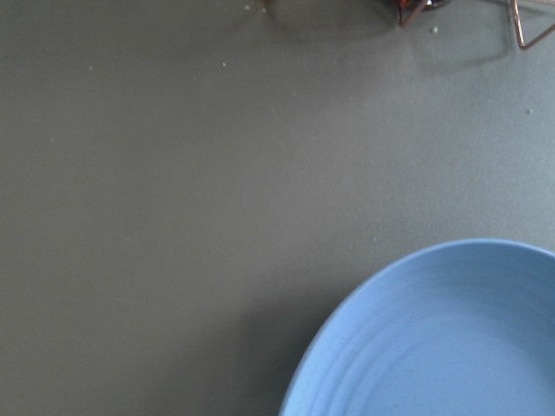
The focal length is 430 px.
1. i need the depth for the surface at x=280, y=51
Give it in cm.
It's about 24.6 cm away.
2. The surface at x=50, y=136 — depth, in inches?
8.1 in from the camera.
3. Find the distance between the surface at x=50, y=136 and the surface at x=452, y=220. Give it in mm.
Around 218 mm, point to point.
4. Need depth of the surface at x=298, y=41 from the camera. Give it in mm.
The surface at x=298, y=41 sits about 251 mm away.
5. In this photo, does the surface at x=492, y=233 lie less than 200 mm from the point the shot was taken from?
no
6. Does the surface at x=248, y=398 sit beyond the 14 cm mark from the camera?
yes
